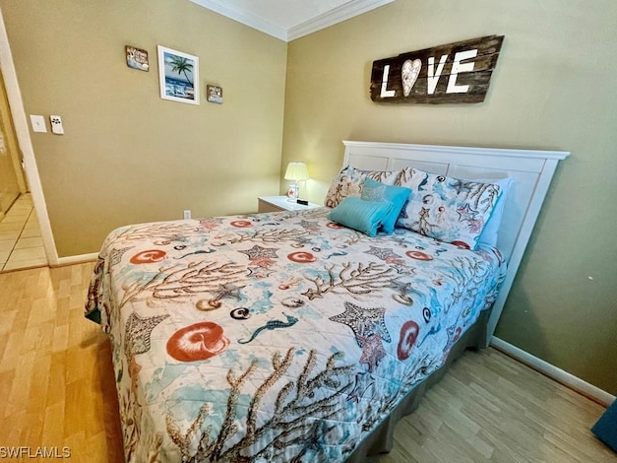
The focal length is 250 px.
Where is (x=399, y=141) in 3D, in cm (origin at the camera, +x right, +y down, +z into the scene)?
(79, -78, 218)

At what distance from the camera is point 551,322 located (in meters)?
1.55

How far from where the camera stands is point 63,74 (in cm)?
194

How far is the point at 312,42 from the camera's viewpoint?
2723 mm

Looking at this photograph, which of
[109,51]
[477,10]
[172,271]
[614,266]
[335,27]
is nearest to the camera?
[172,271]

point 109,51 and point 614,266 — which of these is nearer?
point 614,266

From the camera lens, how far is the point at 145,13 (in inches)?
83.9

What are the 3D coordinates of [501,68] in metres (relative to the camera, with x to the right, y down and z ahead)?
(1.23, -1.04, 1.60)

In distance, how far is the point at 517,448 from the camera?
1128 millimetres

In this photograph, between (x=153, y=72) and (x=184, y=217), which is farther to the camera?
(x=184, y=217)

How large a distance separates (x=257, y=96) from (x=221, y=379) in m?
3.10

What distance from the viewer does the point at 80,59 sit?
1972 mm

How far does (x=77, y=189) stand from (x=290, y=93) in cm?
239

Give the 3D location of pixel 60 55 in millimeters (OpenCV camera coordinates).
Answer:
(-1857, -1318, 1901)

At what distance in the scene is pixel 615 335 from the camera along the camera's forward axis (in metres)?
1.35

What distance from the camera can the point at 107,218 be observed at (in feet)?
7.83

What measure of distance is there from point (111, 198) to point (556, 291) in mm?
3488

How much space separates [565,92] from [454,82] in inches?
24.4

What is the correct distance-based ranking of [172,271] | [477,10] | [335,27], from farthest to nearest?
[335,27] → [477,10] → [172,271]

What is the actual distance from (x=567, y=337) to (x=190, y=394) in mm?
2048

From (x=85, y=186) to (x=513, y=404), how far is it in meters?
3.41

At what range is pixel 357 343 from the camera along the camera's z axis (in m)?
0.73

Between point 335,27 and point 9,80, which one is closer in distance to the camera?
point 9,80
